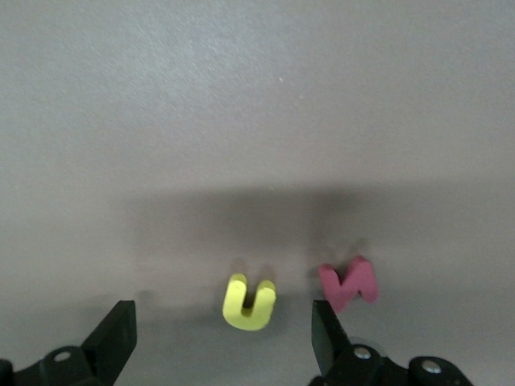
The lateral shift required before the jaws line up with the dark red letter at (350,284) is 2.4 inches right.
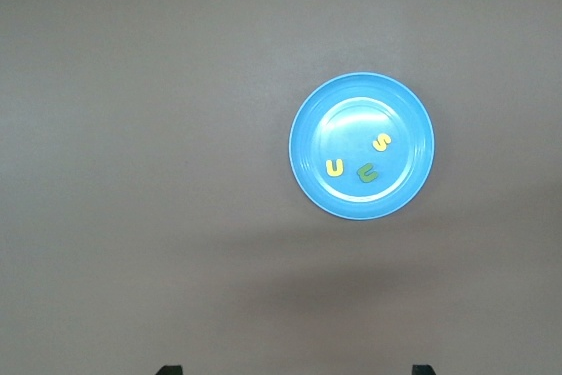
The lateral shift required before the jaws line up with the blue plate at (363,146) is 2.6 inches right.
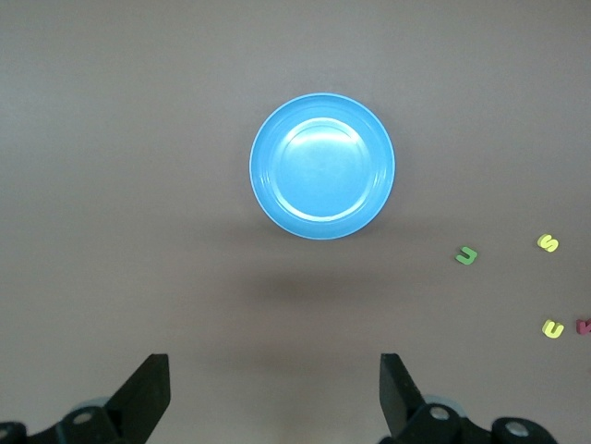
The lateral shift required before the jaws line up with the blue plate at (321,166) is 1.7 inches right.
